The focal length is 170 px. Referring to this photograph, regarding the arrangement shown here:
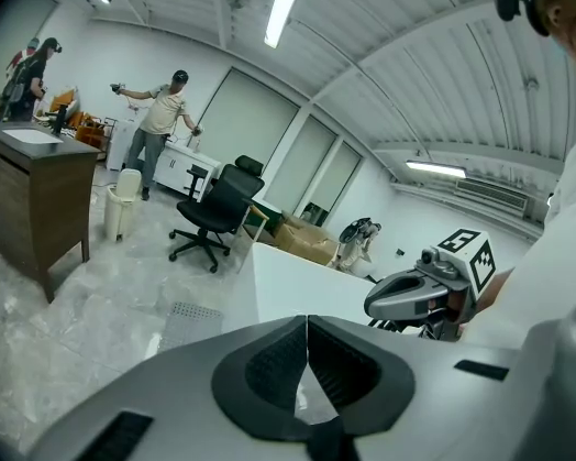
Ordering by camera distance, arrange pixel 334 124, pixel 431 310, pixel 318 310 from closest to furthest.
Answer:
pixel 431 310 < pixel 318 310 < pixel 334 124

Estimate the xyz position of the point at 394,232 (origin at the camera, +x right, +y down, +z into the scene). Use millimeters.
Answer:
(2659, 38, 3688)

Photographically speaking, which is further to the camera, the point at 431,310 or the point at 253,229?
the point at 253,229

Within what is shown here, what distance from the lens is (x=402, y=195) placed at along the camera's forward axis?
12.450 ft

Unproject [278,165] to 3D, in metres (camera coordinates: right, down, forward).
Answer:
(-0.198, -1.291, 3.211)

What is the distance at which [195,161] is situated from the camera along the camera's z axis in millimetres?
2348

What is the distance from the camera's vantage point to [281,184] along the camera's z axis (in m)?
3.428

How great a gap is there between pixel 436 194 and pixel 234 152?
4219mm

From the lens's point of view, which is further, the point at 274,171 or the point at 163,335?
the point at 274,171

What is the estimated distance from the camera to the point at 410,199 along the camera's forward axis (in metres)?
3.560

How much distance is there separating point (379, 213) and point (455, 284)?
15.077ft

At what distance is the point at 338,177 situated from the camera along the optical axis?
11.863ft

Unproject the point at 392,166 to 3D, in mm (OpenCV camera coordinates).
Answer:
(2558, -1618, 3508)

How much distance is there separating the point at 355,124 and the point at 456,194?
2.541m

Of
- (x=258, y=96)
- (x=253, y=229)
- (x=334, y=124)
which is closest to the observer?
(x=253, y=229)

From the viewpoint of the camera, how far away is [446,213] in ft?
8.741

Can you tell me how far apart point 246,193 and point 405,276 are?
1.786 m

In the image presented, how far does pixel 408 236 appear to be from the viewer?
10.925ft

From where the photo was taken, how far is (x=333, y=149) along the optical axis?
3295 millimetres

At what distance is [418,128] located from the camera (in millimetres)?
1936

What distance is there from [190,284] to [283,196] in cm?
267.7

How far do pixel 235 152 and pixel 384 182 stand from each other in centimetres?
357.4
